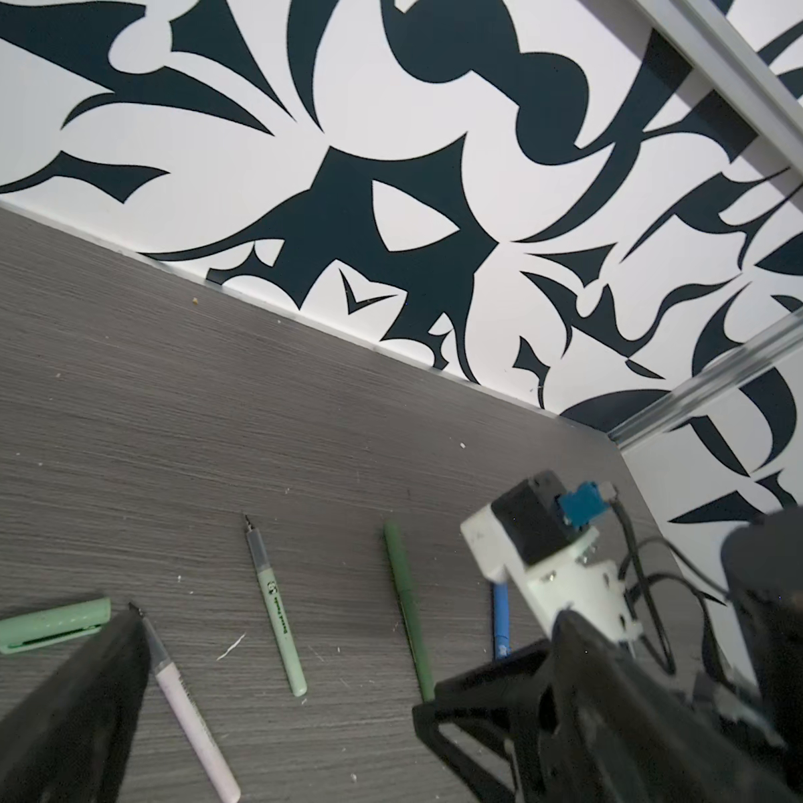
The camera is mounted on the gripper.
required lateral move for the pink pen at pixel (184, 710)	left
the pale green cap at pixel (52, 624) L-R distance from jaws	left by 6.5 inches
Aim at the pink pen at pixel (184, 710) image vertical direction	down
fingertips to the pale green cap at pixel (52, 624) along approach axis	4.4 inches
